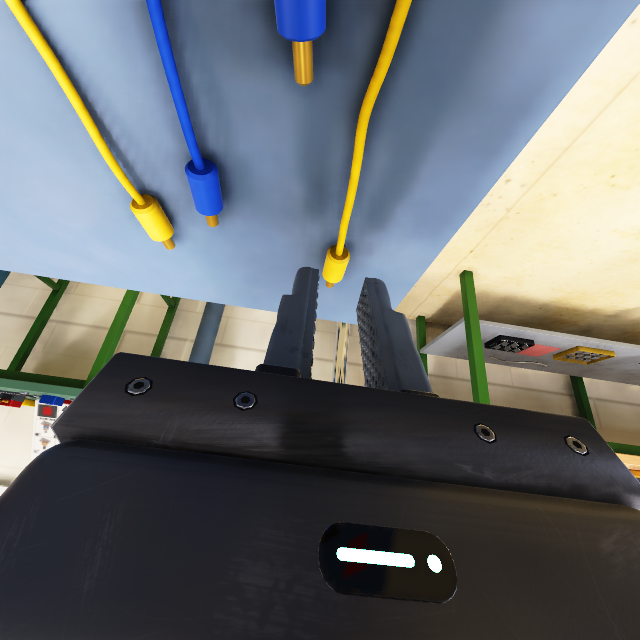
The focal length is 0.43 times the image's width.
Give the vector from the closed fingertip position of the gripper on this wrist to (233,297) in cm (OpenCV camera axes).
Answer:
(-8.5, -0.4, 10.7)

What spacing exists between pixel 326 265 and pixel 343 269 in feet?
0.035

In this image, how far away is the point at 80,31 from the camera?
98mm

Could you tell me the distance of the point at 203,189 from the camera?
0.445 ft

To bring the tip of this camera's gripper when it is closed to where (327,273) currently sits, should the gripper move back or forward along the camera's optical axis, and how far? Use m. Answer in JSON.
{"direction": "forward", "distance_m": 0.036}

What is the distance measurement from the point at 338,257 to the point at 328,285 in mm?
34

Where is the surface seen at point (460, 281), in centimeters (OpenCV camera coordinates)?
(75.9, -20.8, 160.4)

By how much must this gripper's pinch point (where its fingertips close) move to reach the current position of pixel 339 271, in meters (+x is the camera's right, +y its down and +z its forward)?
(0.003, -0.015, 0.031)

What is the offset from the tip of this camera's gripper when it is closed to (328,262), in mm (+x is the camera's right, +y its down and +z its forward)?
(-4, -19, 27)

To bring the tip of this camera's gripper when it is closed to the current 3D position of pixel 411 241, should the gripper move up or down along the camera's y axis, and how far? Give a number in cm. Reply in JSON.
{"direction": "up", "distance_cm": 3.0}

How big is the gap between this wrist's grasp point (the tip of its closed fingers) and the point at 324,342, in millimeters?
1867

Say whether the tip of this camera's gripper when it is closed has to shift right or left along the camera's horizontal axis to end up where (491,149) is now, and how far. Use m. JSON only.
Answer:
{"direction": "right", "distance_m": 0.059}

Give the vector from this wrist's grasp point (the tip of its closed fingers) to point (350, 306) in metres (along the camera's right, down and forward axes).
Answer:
(0.016, 0.004, 0.099)

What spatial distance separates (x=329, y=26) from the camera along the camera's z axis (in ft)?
0.297

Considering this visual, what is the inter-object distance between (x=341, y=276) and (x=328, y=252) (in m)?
0.021

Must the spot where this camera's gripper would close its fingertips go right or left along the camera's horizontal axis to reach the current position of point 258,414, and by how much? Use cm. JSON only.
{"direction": "left", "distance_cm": 2.1}

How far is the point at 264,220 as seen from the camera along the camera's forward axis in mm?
169

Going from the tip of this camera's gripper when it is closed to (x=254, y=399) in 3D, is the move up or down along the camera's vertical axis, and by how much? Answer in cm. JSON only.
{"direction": "down", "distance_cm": 3.1}

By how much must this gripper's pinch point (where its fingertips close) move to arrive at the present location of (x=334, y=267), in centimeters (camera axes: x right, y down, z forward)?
(-0.1, -1.6, 2.8)

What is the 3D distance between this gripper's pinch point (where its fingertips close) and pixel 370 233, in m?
0.043
